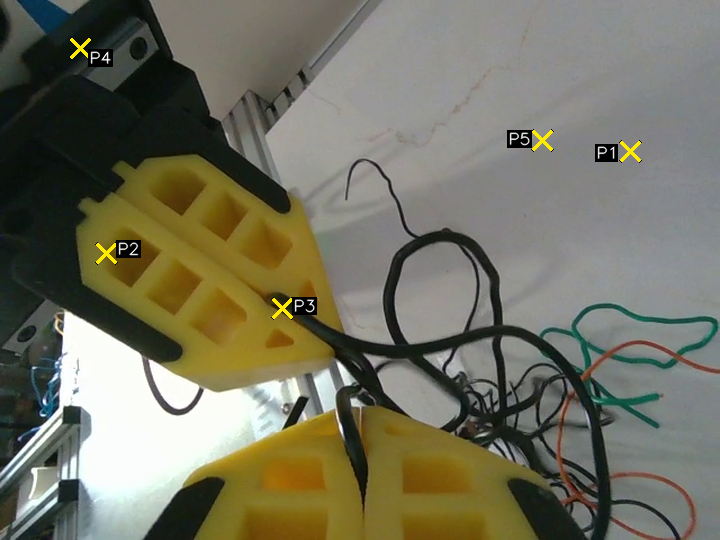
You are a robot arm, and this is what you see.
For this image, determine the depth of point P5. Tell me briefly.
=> About 0.314 m.
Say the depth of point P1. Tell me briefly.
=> Roughly 0.273 m.
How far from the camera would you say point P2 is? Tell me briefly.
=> Approximately 0.093 m.
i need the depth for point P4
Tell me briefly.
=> Point P4 sits about 0.112 m away.
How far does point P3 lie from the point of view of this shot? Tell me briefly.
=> Roughly 0.104 m from the viewpoint.
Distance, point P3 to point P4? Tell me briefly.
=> Around 0.085 m.
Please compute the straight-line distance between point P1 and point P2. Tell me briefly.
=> About 0.296 m.
